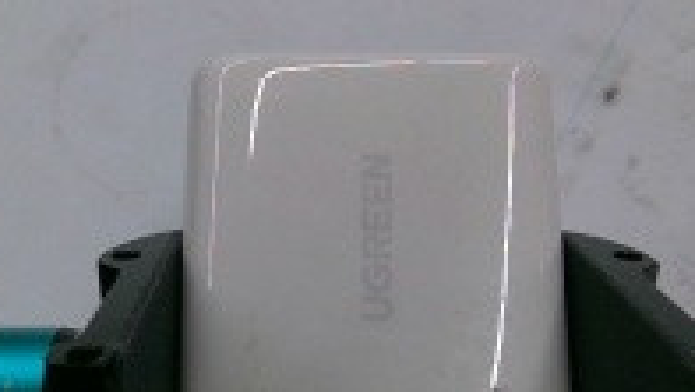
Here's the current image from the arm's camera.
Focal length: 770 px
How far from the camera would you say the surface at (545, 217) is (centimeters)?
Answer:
Roughly 9.8 centimeters from the viewpoint.
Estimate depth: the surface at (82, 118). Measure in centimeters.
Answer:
The surface at (82, 118) sits about 17.9 centimeters away.
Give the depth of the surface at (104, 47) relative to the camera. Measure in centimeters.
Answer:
18.5 centimeters or so.
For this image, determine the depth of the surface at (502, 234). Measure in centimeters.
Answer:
About 9.5 centimeters.
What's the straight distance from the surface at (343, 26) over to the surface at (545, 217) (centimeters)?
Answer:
That's roughly 9.7 centimeters.
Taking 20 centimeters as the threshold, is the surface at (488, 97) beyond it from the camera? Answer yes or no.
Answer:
no
